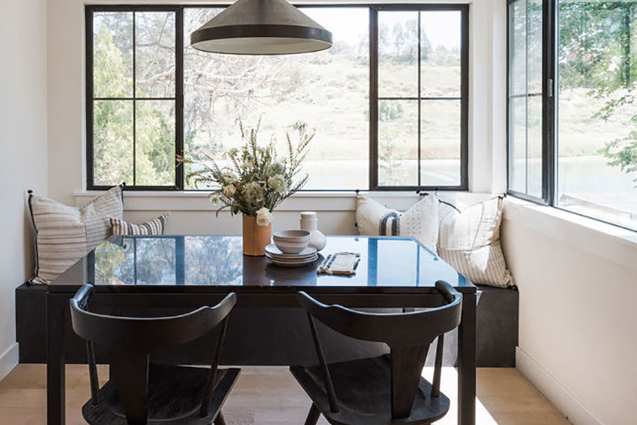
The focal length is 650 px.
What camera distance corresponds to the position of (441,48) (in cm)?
420

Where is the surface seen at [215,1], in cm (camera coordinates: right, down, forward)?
(-65, -134, 403)

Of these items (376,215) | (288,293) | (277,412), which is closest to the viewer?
(288,293)

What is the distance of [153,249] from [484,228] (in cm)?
202

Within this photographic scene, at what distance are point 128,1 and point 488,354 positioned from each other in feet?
10.1

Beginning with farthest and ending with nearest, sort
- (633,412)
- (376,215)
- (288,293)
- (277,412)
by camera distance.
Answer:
(376,215), (277,412), (633,412), (288,293)

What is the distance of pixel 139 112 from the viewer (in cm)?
415

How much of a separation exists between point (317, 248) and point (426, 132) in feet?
6.24

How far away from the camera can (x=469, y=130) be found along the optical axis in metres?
4.20

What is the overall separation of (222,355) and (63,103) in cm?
196

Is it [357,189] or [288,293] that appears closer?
[288,293]

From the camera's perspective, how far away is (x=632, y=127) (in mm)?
2705

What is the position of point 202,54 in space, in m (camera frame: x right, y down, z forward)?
(-0.75, -1.03, 4.15)

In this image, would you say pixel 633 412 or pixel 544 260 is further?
pixel 544 260

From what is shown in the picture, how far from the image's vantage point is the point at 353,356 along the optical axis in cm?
340

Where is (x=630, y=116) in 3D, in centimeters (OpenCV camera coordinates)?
(130, -40, 272)

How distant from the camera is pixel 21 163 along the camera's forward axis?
12.0 feet

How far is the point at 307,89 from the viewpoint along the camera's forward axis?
4.22 m

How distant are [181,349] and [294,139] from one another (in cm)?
164

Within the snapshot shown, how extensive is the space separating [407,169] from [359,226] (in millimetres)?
527

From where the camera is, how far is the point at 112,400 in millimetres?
2076

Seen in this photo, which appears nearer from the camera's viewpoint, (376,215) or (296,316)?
(296,316)

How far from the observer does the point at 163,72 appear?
13.6 ft
